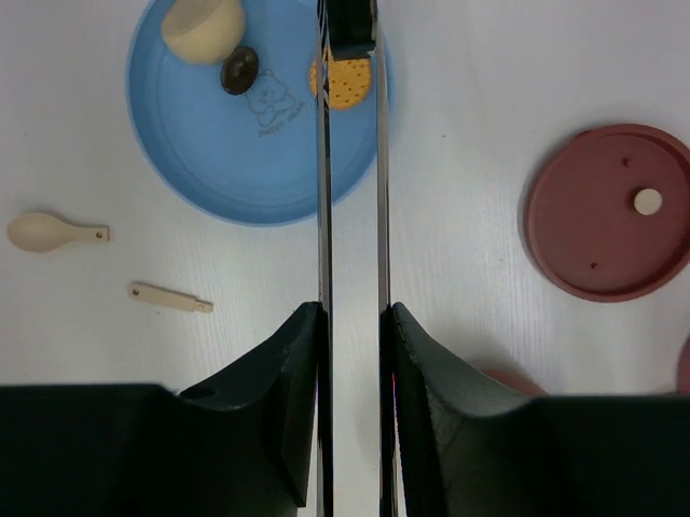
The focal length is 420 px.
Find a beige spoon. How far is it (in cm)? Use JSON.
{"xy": [35, 232], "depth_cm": 34.4}
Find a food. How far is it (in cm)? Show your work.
Position in the image: (202, 31)
Edges: (162, 32), (243, 32)
Size in the image = 243 - 162 = 81 px
Physical size: about 5.5 cm
Distance from the camera = focal length * physical size / size in the image = 420 * 5.5 / 81 = 28.5 cm
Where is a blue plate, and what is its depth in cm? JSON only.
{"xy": [238, 155], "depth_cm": 34.0}
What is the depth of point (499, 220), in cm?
35.3
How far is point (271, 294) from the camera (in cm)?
36.5
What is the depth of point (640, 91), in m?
0.335
